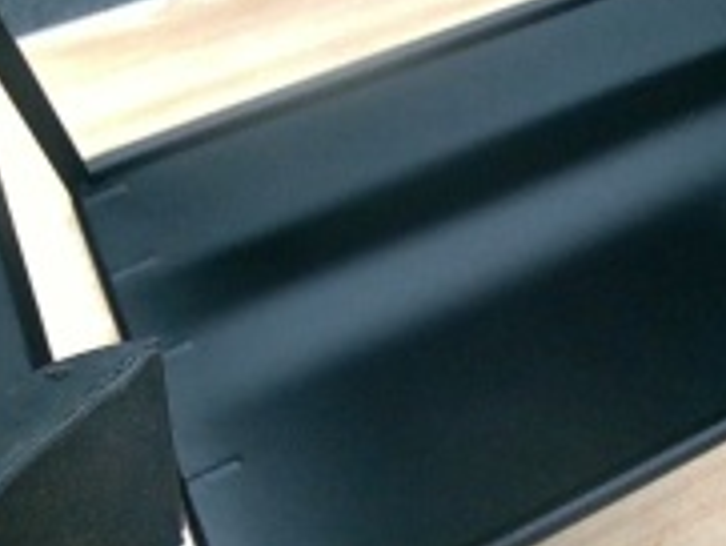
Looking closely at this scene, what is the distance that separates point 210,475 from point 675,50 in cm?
21.3

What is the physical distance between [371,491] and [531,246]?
0.291 feet

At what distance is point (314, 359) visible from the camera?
0.245 m

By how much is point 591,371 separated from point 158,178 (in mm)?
154

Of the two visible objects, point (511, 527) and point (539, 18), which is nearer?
point (511, 527)

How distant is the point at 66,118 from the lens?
33.1cm

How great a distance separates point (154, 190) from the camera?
0.961 feet

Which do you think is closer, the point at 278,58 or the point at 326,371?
the point at 326,371

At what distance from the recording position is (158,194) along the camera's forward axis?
0.957ft

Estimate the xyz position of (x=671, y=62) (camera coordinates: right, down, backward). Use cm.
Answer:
(10.9, -7.4, -29.9)

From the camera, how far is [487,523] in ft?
0.683

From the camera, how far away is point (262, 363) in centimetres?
24.6

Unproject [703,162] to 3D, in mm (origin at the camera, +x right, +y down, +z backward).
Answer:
(109, -36, -269)

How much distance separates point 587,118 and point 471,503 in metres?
0.141

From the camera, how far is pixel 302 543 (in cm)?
21.3

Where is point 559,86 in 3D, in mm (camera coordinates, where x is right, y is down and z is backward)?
(68, -64, -298)

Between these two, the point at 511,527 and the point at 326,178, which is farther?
the point at 326,178

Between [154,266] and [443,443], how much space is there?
107mm

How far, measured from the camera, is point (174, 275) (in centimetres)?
27.0

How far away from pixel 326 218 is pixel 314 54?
0.305 ft

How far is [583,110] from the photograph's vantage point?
0.951 ft
